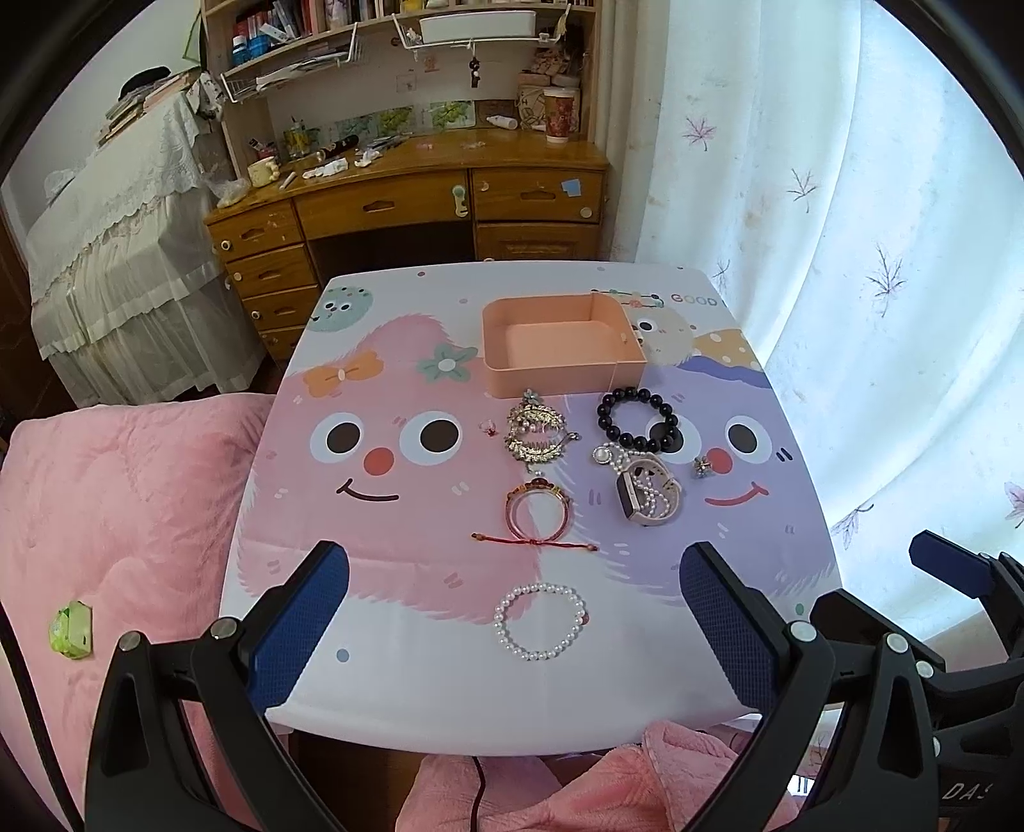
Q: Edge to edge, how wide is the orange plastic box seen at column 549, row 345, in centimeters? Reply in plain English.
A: The orange plastic box seen at column 549, row 345 has a width of 18.5cm.
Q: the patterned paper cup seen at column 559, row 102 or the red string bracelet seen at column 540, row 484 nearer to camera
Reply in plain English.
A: Checking the patterned paper cup seen at column 559, row 102 against the red string bracelet seen at column 540, row 484, the one with less depth is the red string bracelet.
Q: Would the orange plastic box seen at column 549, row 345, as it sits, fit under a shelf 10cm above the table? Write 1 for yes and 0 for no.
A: 1
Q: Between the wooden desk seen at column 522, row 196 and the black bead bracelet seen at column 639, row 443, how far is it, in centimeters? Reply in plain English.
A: A string stretched from the black bead bracelet seen at column 639, row 443 to the wooden desk seen at column 522, row 196 would measure 79.3cm.
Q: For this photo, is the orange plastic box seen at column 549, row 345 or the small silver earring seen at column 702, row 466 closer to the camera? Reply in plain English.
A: Looking at the orange plastic box seen at column 549, row 345 and the small silver earring seen at column 702, row 466, the camera sits closer to the small silver earring.
